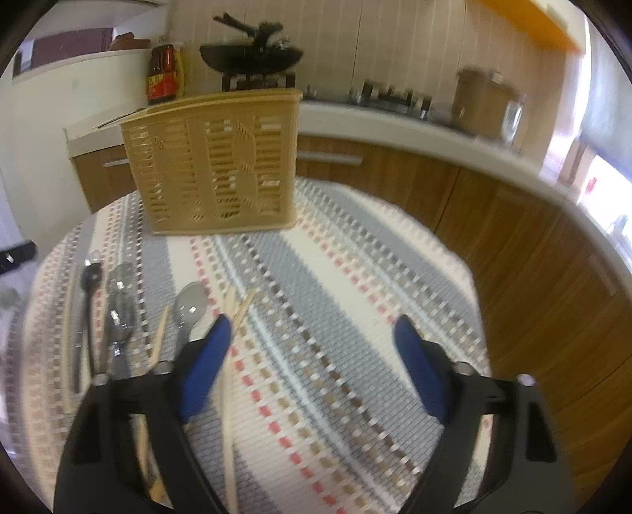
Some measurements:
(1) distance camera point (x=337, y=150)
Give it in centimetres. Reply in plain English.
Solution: In this image, the depth of point (x=337, y=150) is roughly 42.2cm.
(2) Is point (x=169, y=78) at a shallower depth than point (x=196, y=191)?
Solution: No.
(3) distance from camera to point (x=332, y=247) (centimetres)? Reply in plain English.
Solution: By my estimate, point (x=332, y=247) is 25.8cm from the camera.
